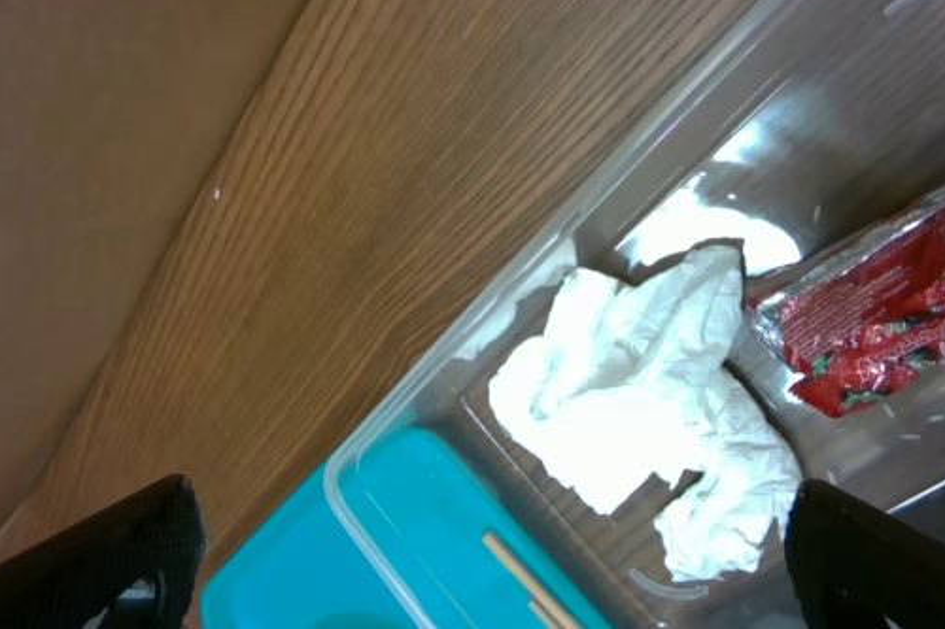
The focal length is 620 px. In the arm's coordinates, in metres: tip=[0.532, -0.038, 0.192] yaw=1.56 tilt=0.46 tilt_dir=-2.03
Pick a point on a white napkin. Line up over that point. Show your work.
White napkin: at (617, 399)
Spot straight below the gripper: (670, 277)
Error right in the image ≈ -0.015 m
Error up in the image ≈ -0.052 m
Image right, in the arm's axes = (cos(yaw), sin(yaw)) = (cos(1.56), sin(1.56)) = (0.011, 1.000)
Image up, in the arm's axes = (-sin(yaw), cos(yaw)) = (-1.000, 0.011)
Move = error right × image right + error up × image up = -0.015 × (0.011, 1.000) + (-0.052) × (-1.000, 0.011) = (0.052, -0.016) m
New position = tip + move = (0.532, -0.038) + (0.052, -0.016) = (0.584, -0.054) m
Length of the move = √(0.052² + (-0.016)²) = 0.054 m
Lined up already (within 0.02 m)? 0.054 ≥ 0.02, so no
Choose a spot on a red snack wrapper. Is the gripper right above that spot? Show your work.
Red snack wrapper: at (902, 291)
Spot straight below the gripper: (670, 277)
Error right in the image ≈ 0.081 m
Error up in the image ≈ 0.005 m (measured parallel to the ground, though from here the point appears below the landing spot)
Image right, in the arm's axes = (cos(yaw), sin(yaw)) = (cos(1.56), sin(1.56)) = (0.011, 1.000)
Image up, in the arm's axes = (-sin(yaw), cos(yaw)) = (-1.000, 0.011)
Move = error right × image right + error up × image up = 0.081 × (0.011, 1.000) + 0.005 × (-1.000, 0.011) = (-0.004, 0.081) m
New position = tip + move = (0.532, -0.038) + (-0.004, 0.081) = (0.528, 0.043) m
Length of the move = √((-0.004)² + 0.081²) = 0.081 m
Lined up (within 0.02 m)? 0.081 ≥ 0.02, so no
